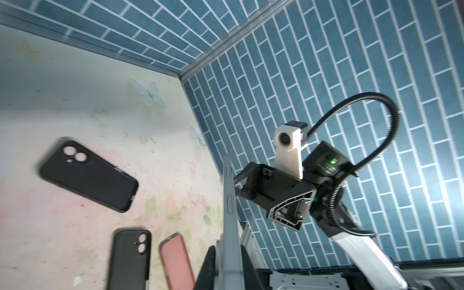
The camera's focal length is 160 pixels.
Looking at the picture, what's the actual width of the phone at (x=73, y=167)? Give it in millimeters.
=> It measures about 75 mm.
